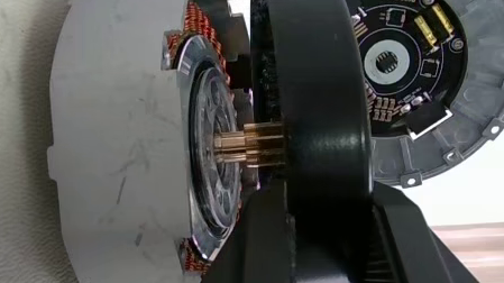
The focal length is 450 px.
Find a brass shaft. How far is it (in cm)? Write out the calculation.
Position in the image: (256, 147)
Edges: (247, 125), (250, 166)
Apparent size = √((250 - 247)² + (166 - 125)²) = 41 px
Real size ≈ 1.0 cm
Distance = focal length · real size / apparent size = 450 · 1.0 / 41 = 11.0 cm
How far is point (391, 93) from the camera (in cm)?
14.6
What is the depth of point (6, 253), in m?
0.077
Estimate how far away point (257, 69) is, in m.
0.140
